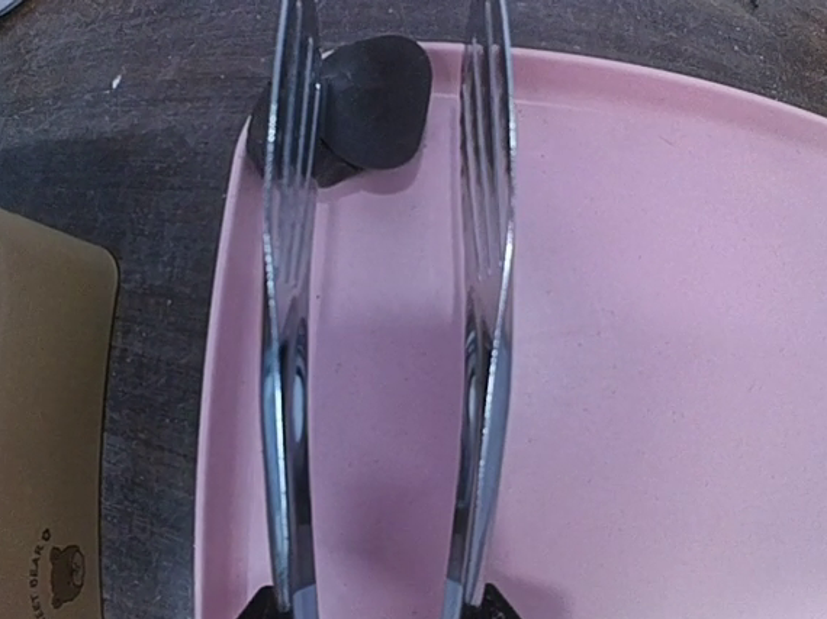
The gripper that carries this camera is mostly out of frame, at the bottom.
[request] How far does the pink tray at (x=660, y=544) sit to either side of the jaws, in millimetres? Number only. Positive means right.
[reply] 72
[request] Report the distance the pink tray at (x=660, y=544) lies ahead of the fingertips along the gripper's heading. (in millimetres) Number only.
[reply] 11
